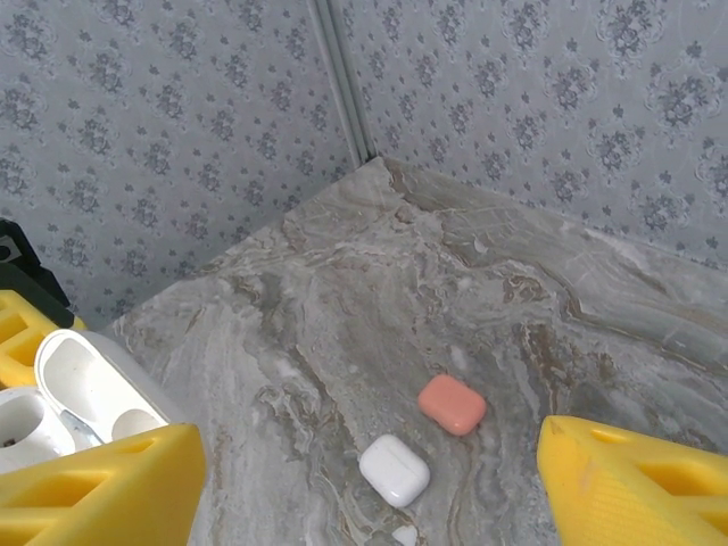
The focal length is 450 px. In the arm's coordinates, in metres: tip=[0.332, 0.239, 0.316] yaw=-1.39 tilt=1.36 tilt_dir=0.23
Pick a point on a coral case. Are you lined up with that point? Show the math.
Coral case: at (452, 404)
Spot straight below the gripper: below the image
Offset right in the image ≈ 0.016 m
Offset up in the image ≈ 0.190 m
Image right, in the arm's axes = (cos(yaw), sin(yaw)) = (cos(-1.39), sin(-1.39)) = (0.180, -0.984)
Image up, in the arm's axes = (-sin(yaw), cos(yaw)) = (0.984, 0.180)
Move = offset right × image right + offset up × image up = 0.016 × (0.180, -0.984) + 0.190 × (0.984, 0.180) = (0.190, 0.018) m
New position = tip + move = (0.332, 0.239) + (0.190, 0.018) = (0.522, 0.257) m
Length of the move = √(0.190² + 0.018²) = 0.191 m
Lined up (within 0.02 m)? 0.191 ≥ 0.02, so no
